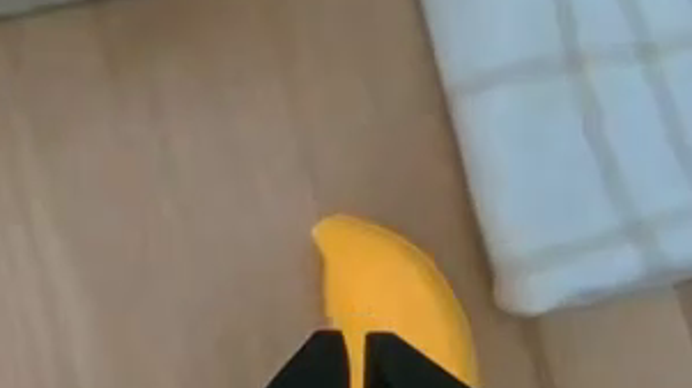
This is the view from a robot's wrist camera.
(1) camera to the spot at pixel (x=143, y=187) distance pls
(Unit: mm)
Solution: Roughly 198 millimetres
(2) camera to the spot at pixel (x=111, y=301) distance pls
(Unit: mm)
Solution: Roughly 190 millimetres
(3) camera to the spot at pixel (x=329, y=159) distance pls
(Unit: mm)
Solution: Roughly 207 millimetres
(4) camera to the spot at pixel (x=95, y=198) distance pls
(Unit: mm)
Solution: Roughly 195 millimetres
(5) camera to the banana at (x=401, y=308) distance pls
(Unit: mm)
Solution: Roughly 177 millimetres
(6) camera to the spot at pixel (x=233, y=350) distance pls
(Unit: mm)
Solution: Roughly 192 millimetres
